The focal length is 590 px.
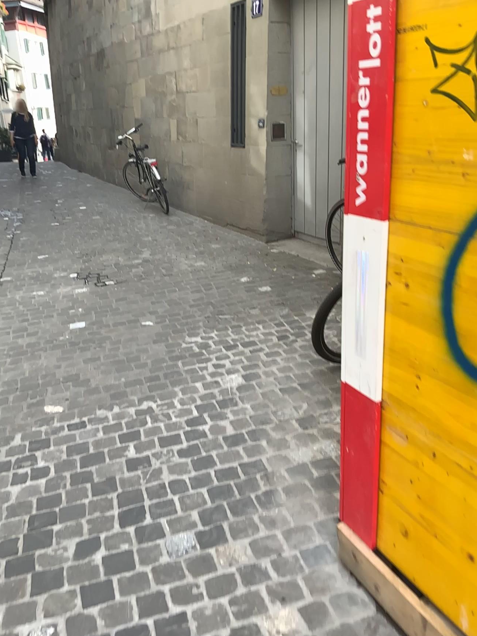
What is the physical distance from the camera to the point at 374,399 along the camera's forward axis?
5.31 ft

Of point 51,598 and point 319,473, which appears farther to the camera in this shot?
point 319,473

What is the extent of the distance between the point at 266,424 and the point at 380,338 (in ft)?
4.24

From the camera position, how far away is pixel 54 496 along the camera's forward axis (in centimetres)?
236

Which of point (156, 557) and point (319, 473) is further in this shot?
point (319, 473)

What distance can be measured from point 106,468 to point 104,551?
19.5 inches

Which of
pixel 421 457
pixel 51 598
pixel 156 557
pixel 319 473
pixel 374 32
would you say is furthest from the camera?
pixel 319 473

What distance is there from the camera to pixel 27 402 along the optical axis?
3120 millimetres

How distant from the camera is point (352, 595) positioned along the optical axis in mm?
1814

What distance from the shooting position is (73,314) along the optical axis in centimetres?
439

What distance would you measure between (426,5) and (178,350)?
2.67 m

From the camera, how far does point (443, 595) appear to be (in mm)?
1520

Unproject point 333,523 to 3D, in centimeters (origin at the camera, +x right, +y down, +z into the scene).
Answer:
(33, 73, 210)

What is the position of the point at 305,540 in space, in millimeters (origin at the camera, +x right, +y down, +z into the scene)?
(229, 761, 2034)

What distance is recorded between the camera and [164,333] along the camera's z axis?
3.91m

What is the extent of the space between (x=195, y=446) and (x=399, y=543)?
1.15m

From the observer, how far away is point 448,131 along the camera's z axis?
121 centimetres

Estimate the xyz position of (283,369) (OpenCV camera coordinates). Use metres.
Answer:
(0.25, 0.29, 3.28)

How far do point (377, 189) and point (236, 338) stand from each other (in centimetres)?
238

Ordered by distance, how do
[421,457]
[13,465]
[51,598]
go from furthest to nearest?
[13,465]
[51,598]
[421,457]

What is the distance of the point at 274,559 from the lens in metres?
1.96

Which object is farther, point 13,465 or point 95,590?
point 13,465

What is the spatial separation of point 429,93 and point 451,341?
21.4 inches
